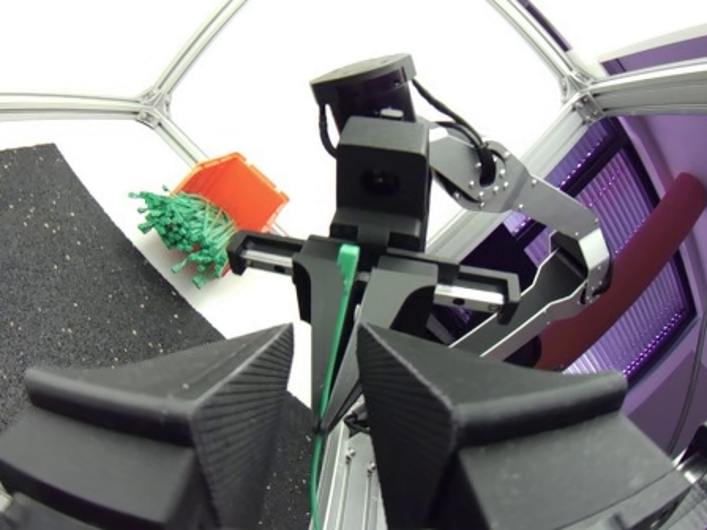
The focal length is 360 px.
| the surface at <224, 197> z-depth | 64 centimetres |
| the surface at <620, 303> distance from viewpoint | 189 centimetres |
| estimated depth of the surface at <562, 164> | 233 centimetres |
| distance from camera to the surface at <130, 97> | 63 centimetres |
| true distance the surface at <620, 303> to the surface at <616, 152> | 115 centimetres |
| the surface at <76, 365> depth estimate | 24 centimetres |
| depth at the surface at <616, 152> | 211 centimetres |
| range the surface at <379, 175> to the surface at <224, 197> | 55 centimetres |
